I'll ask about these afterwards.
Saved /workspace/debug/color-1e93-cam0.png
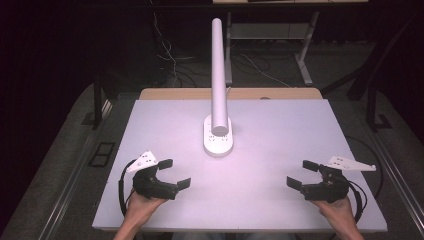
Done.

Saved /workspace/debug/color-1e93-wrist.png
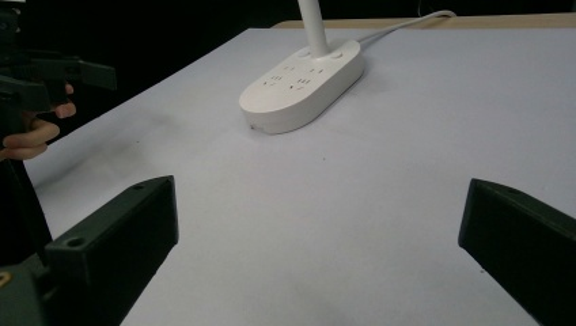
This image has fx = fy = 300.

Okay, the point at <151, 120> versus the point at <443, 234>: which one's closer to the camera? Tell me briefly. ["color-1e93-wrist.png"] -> Looks like the point at <443, 234>.
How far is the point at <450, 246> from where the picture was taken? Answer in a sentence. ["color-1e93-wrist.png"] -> The depth is 17.7 cm.
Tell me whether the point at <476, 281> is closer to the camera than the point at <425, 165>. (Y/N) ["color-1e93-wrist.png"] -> Y
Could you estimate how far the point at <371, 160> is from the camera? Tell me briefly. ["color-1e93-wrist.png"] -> Roughly 25.0 cm from the viewpoint.
